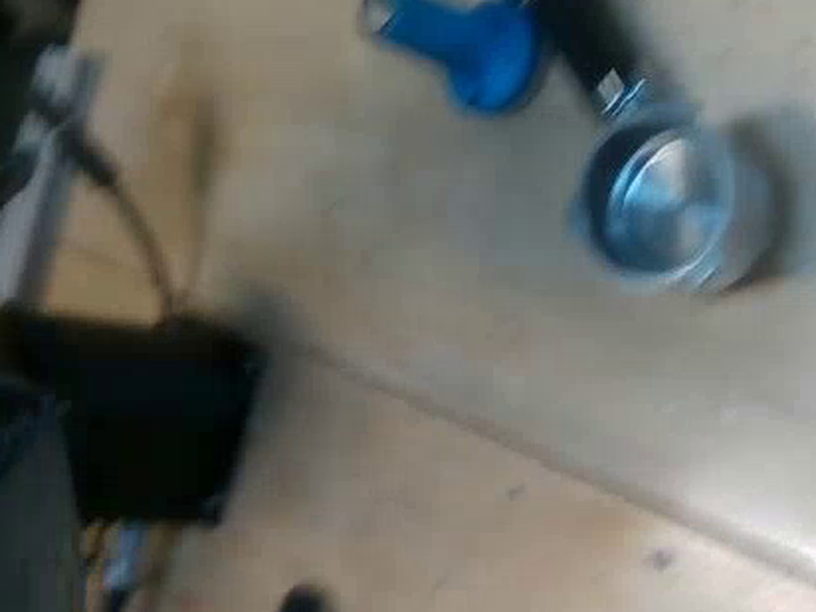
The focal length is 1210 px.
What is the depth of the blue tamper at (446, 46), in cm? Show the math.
Physical size ≈ 7.3 cm
Opposite edges: (364, 32), (543, 64)
Size in pixels = √((543 − 364)² + (64 − 32)²) = 182 px
Distance from the camera = focal length × physical size ÷ size in pixels = 1210 × 7.3 ÷ 182 = 48.5 cm
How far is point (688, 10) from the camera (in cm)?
44.1
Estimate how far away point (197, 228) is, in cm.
64.6
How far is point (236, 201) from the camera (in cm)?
62.5
